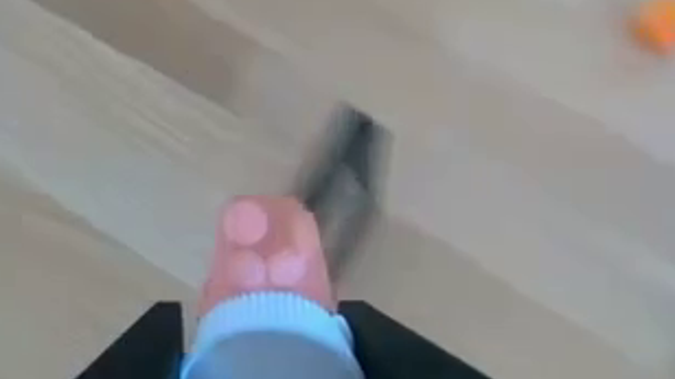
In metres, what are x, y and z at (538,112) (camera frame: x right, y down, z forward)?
(0.101, -0.040, 0.400)

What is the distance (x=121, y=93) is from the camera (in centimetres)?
36.8

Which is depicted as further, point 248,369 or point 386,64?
point 386,64

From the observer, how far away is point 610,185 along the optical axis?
391mm

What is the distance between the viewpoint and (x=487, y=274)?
1.267ft

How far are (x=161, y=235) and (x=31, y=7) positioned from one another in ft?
0.503

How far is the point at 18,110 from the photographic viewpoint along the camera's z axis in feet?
1.215

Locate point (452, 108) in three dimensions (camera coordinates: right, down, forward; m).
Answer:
(0.059, -0.043, 0.402)

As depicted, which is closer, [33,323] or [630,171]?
[33,323]

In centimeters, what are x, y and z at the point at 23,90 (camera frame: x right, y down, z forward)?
(-17.4, -5.6, 37.2)

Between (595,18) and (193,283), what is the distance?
251 millimetres

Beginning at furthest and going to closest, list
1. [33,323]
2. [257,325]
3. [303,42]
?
[303,42] → [33,323] → [257,325]

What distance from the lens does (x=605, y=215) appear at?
1.276 ft

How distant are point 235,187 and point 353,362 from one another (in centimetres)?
27.2

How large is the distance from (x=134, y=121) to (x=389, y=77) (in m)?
0.142

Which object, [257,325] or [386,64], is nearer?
[257,325]

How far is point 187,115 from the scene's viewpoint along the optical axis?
1.193 feet

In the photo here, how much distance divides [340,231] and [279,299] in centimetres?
29.3

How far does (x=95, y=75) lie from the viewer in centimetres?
37.1

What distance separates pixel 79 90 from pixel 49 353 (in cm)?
14.2

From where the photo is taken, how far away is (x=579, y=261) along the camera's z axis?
0.386 m

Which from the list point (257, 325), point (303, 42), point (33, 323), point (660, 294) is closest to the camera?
point (257, 325)

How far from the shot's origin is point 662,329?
378mm
